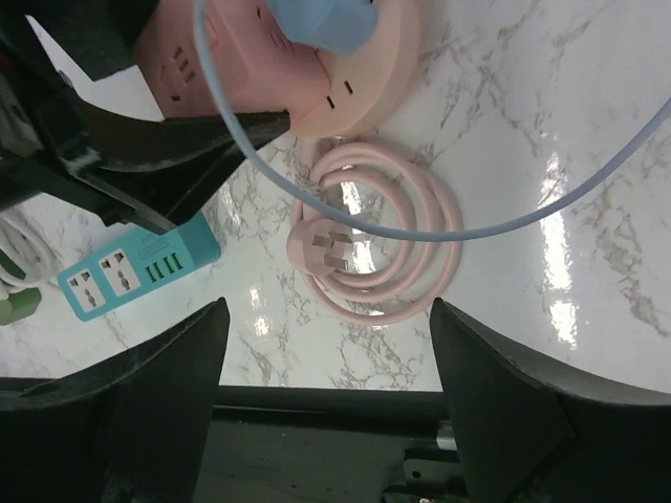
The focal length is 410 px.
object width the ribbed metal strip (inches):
Not in view.
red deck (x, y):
Not found.
teal strip pixel:
[137, 263]
